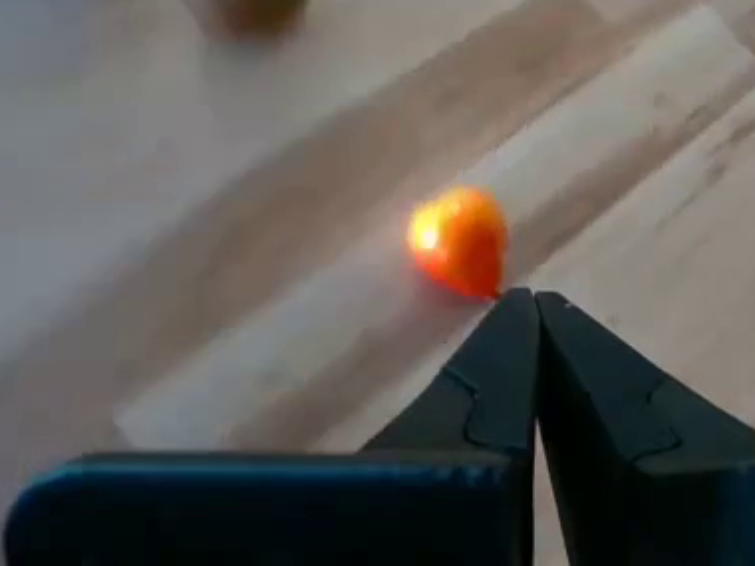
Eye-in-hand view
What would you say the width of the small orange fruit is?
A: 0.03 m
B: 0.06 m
A

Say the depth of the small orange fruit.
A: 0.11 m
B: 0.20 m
B

